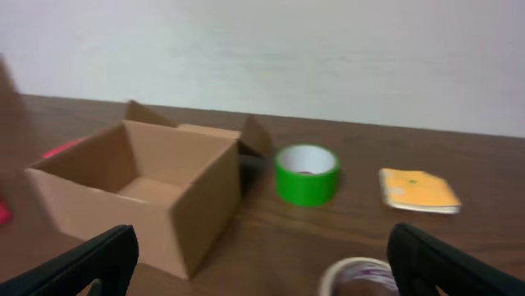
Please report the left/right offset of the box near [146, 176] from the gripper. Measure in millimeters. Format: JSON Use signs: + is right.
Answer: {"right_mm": -183}
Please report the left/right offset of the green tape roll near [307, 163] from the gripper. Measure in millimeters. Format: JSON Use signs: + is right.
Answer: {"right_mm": 72}
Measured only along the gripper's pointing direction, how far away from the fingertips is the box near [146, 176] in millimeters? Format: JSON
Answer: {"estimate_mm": 292}
